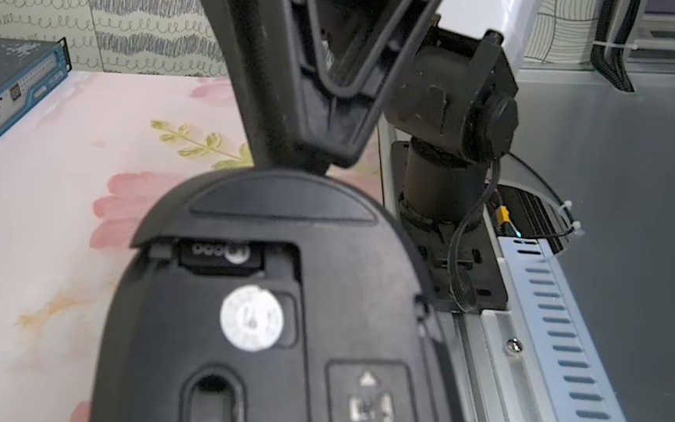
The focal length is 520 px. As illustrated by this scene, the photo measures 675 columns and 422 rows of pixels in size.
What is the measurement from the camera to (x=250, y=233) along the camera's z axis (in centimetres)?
8.8

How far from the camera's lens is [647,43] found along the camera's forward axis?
75.2 cm

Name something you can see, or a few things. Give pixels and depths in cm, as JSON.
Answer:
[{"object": "mouse", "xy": [272, 351], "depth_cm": 7.8}]

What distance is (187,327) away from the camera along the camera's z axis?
0.253 feet

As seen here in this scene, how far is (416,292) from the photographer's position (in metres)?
0.089

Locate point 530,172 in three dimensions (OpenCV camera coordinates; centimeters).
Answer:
(17.9, -3.8, 52.3)

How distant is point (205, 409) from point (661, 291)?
0.428 m

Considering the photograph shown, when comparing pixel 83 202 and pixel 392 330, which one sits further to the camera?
pixel 83 202

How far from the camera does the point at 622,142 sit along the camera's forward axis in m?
0.570

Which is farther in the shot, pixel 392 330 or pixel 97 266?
pixel 97 266

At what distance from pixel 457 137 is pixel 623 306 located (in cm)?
17.1

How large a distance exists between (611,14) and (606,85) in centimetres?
8.1

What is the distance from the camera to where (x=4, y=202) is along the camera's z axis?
448 millimetres

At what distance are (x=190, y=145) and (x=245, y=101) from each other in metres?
0.444

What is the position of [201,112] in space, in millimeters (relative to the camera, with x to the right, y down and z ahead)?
(-159, -107, 584)

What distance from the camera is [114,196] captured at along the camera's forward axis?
463mm

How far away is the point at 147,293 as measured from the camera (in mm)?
79
